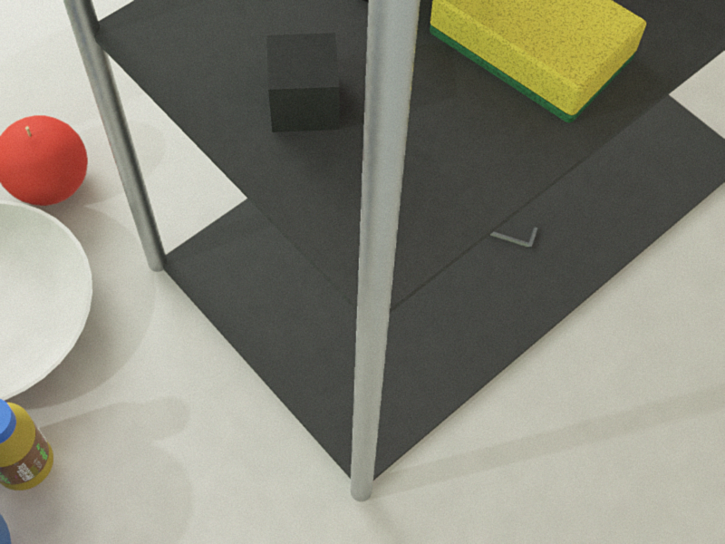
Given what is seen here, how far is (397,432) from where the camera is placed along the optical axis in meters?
0.784

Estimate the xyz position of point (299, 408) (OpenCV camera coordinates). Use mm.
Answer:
(-48, 104, 792)

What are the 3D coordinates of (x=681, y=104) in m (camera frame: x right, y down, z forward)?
(0.287, -0.151, 0.941)

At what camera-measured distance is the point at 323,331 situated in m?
0.824

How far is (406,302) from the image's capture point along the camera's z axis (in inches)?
32.98

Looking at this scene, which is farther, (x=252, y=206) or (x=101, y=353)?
(x=252, y=206)

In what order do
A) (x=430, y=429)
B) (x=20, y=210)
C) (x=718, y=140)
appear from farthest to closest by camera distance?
1. (x=718, y=140)
2. (x=20, y=210)
3. (x=430, y=429)

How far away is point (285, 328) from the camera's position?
32.44 inches

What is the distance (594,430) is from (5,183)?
1.651ft

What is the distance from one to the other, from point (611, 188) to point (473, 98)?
0.340 meters

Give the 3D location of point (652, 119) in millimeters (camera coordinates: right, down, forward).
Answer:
(260, -137, 932)

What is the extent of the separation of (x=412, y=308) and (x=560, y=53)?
12.29 inches

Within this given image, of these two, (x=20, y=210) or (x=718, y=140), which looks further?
(x=718, y=140)

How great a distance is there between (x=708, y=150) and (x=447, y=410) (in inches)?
13.48

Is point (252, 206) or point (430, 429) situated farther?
point (252, 206)

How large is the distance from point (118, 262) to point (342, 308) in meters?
0.189

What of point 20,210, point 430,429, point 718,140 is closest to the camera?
point 430,429

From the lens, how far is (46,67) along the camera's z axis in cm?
95.2

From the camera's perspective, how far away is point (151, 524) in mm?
752

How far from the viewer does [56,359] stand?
2.561ft

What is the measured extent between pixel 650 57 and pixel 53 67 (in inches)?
22.42

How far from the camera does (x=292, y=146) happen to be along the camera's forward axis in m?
0.573

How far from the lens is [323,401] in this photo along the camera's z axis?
795mm
